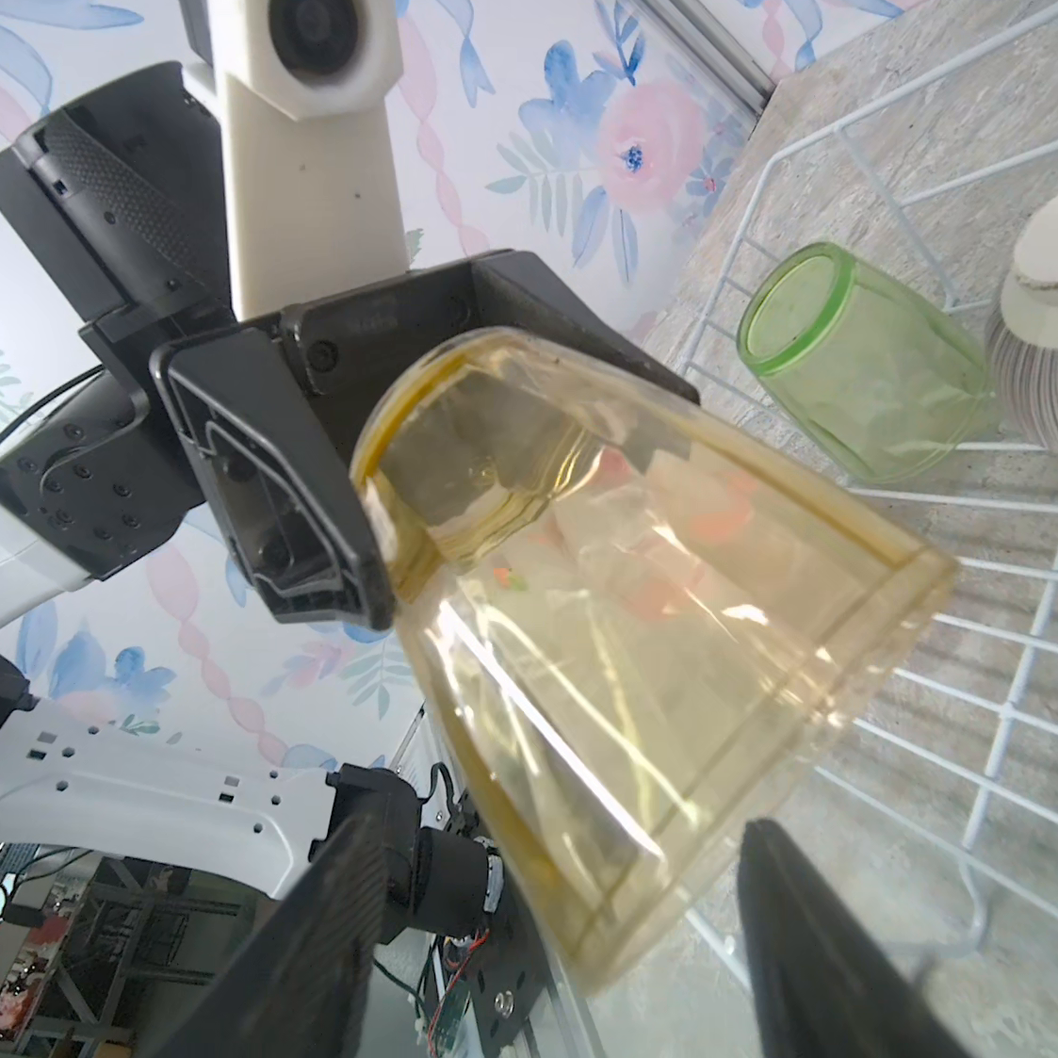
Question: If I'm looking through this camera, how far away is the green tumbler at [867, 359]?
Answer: 0.271 m

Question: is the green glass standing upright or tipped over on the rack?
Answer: it's upside down on the rack, with its base facing up.

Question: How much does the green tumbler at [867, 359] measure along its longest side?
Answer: 0.114 m

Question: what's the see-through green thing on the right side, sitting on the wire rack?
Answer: a green tumbler

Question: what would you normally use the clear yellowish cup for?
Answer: it's normally used for holding drinks.

